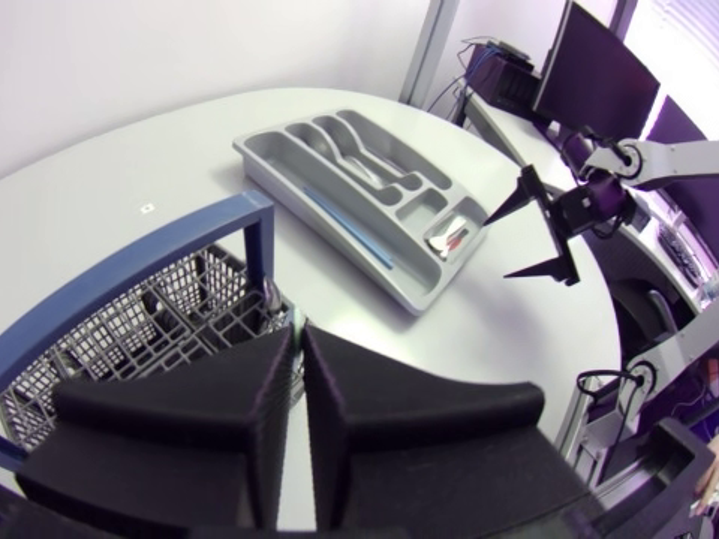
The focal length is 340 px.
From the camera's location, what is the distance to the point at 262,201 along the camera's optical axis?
16.8cm

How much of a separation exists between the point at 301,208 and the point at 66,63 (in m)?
0.490

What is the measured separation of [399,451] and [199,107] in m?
0.748

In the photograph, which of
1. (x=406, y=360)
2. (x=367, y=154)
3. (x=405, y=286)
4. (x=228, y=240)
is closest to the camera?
(x=406, y=360)

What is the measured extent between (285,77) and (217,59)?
0.219 metres

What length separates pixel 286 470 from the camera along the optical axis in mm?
265

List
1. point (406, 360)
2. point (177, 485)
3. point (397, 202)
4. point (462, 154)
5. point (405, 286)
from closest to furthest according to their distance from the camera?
point (177, 485), point (406, 360), point (405, 286), point (397, 202), point (462, 154)

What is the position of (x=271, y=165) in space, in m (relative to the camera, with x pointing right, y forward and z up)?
(-0.140, 0.522, 0.170)

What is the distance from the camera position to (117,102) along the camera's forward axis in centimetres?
46.8

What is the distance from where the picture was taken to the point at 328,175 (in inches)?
18.93

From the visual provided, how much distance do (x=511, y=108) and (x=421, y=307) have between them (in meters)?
1.158

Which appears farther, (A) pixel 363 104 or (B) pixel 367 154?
(A) pixel 363 104

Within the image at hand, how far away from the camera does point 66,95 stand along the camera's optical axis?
0.365 m

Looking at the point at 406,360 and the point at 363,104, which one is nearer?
the point at 406,360

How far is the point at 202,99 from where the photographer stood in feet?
2.063

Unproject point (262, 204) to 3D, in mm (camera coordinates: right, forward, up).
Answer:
(-49, 166, 33)

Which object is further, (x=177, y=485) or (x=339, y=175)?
(x=339, y=175)

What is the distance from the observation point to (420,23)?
1.004m

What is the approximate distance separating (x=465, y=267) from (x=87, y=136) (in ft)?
2.370

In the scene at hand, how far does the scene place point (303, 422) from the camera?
298 millimetres

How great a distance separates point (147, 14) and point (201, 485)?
2.248 ft

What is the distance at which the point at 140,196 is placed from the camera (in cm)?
40.6

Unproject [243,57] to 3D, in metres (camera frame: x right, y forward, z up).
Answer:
(-0.246, 0.627, 0.481)
